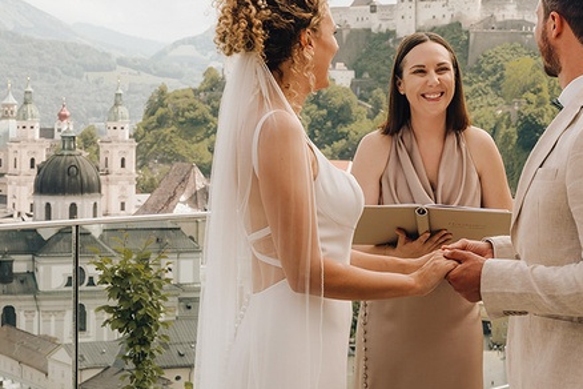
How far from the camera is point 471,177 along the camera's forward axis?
2207 mm

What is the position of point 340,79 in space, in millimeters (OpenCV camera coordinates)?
(3616, -8574, 61946)

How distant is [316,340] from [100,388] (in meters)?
1.35

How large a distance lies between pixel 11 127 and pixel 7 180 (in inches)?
197

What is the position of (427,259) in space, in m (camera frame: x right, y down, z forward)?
(0.29, 0.14, 1.78)

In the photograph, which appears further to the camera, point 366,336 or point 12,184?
point 12,184

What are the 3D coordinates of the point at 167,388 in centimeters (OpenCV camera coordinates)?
(-42, 65, 293)

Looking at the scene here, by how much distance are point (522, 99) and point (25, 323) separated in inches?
2021

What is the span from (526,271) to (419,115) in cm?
91

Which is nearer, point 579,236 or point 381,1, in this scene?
point 579,236

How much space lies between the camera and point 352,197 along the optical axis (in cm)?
170

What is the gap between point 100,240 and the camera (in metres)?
2.76

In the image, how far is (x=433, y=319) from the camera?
213cm

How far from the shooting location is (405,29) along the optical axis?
65181 mm

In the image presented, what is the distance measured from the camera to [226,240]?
174 cm

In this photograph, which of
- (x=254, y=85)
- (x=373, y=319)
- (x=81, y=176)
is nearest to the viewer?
(x=254, y=85)

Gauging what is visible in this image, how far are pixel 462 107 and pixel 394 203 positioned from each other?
334 millimetres

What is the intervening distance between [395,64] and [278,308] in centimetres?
92

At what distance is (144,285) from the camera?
112 inches

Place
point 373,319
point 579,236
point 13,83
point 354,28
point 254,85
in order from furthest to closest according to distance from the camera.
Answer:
1. point 13,83
2. point 354,28
3. point 373,319
4. point 254,85
5. point 579,236

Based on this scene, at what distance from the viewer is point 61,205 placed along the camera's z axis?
181 feet

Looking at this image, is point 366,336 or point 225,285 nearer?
point 225,285

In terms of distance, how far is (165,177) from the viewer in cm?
5851
